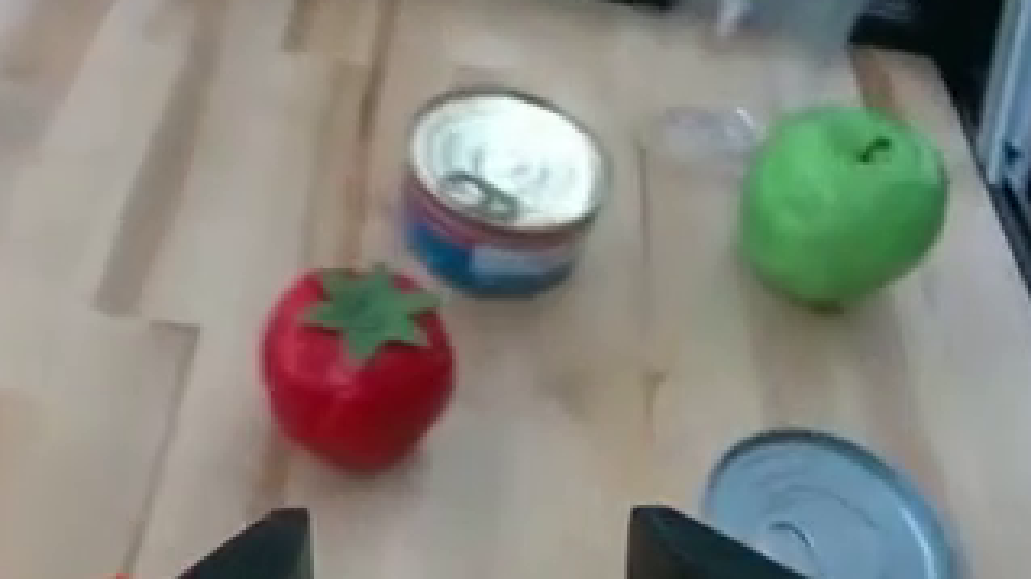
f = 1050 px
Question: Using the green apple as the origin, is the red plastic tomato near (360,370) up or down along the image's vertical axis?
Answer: Down

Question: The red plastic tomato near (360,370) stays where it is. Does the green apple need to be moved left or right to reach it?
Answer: Left

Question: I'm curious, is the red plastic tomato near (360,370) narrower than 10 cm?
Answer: Yes

